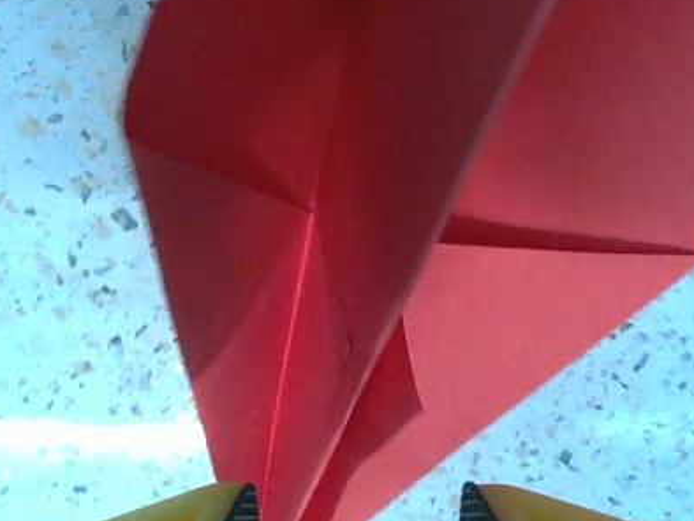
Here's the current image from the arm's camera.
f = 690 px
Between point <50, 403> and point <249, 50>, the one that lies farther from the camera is point <50, 403>.
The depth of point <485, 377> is 14cm.
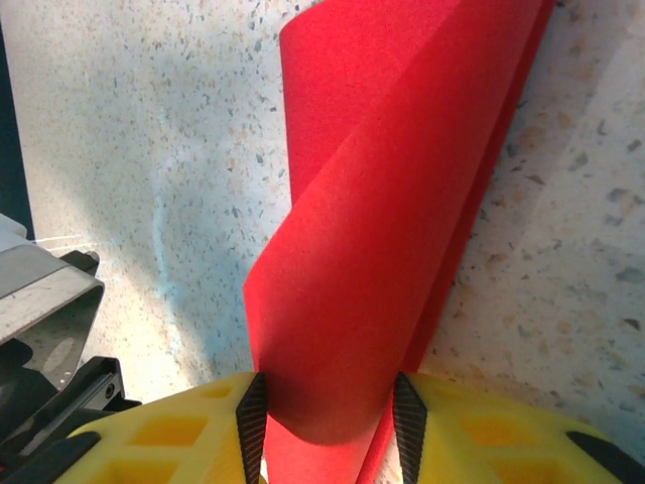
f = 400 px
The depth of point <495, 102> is 6cm.
